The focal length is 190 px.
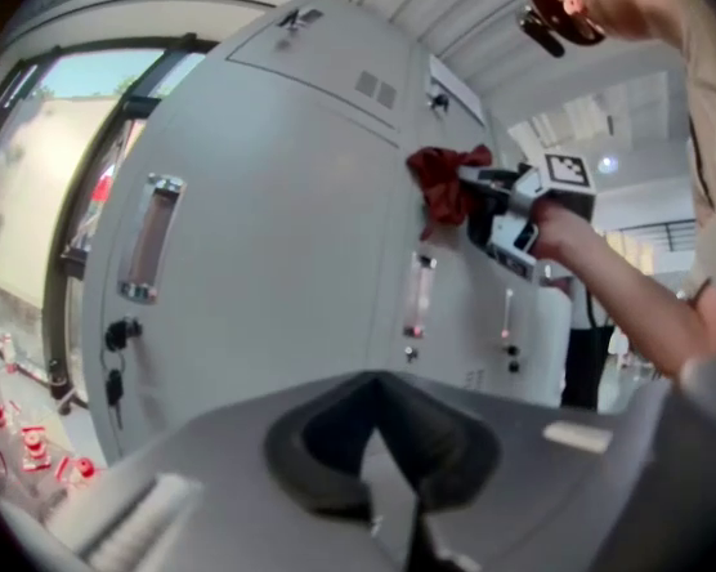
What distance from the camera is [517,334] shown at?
0.405 meters

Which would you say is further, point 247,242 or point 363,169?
point 363,169

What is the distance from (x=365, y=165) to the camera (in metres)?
0.208

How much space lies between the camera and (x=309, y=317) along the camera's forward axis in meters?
0.181

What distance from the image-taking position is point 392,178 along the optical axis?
0.742 ft

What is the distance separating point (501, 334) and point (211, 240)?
1.669 feet

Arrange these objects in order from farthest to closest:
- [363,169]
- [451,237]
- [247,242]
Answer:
[451,237], [363,169], [247,242]

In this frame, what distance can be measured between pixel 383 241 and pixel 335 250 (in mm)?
60

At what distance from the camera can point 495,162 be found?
1.247 feet

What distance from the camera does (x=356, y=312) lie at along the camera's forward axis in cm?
20.3

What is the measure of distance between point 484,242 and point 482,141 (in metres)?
0.351

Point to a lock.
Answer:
(113, 334)

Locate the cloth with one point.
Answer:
(446, 183)

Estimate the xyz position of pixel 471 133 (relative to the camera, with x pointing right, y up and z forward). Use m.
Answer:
(0.265, 0.362, 0.337)

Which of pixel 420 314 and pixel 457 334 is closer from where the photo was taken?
pixel 420 314

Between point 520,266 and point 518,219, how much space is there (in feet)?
0.175

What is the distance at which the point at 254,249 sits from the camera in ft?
0.521

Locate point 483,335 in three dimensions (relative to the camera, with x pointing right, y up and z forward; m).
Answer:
(0.235, -0.097, 0.320)

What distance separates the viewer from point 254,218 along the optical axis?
15.8cm
